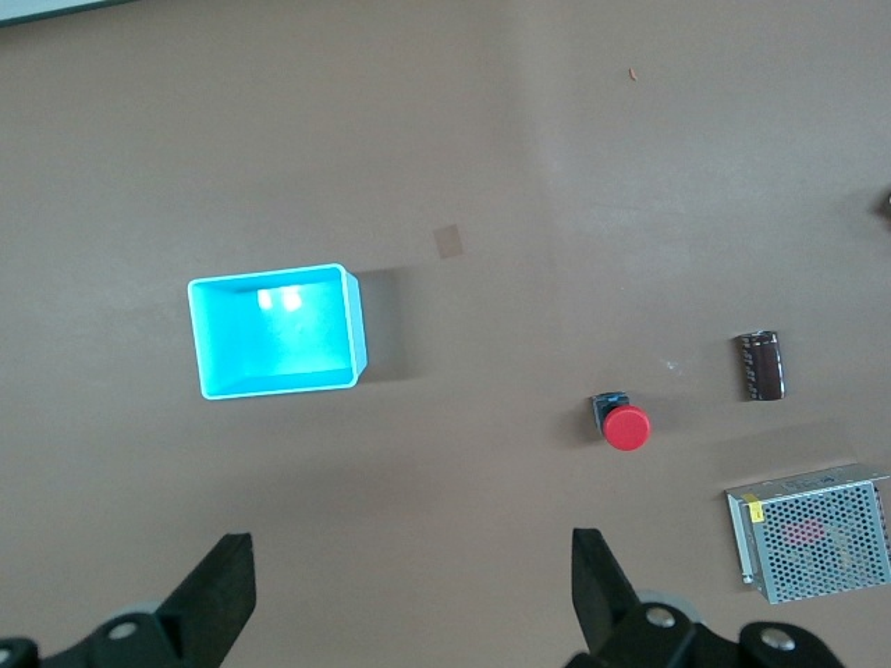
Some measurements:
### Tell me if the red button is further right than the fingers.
Yep

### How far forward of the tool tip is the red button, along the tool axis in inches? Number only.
11.3

